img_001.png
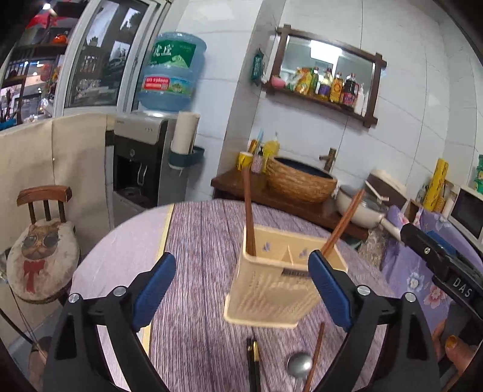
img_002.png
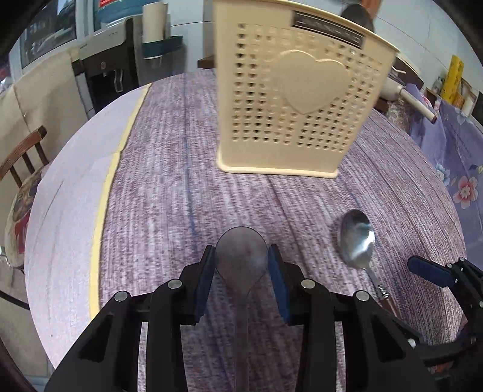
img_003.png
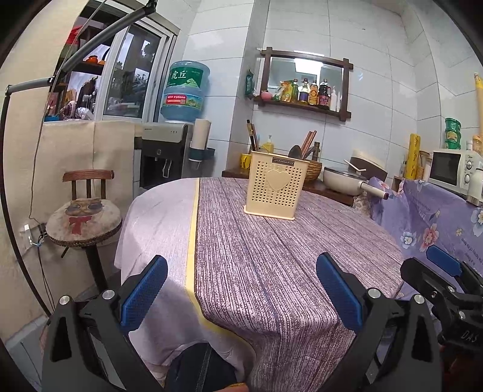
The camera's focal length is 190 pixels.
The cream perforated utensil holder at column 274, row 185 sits 0.432 m from the camera.
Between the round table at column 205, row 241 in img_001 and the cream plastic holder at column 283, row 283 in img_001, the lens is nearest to the cream plastic holder.
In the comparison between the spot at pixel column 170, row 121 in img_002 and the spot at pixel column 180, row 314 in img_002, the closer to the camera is the spot at pixel column 180, row 314 in img_002.
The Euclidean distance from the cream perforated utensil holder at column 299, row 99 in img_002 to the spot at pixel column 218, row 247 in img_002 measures 0.119 m.
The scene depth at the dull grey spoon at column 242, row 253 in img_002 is 0.115 m.
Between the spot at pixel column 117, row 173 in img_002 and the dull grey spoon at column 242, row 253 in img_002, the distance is 0.160 m.
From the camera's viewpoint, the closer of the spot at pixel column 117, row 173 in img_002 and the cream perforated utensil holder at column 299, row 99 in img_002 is the cream perforated utensil holder at column 299, row 99 in img_002.
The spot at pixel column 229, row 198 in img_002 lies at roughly 0.158 m from the camera.
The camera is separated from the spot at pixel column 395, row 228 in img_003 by 0.774 m.
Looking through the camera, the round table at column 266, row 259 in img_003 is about 0.280 m away.
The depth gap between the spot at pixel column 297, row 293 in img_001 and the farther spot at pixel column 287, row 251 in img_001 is 0.047 m.
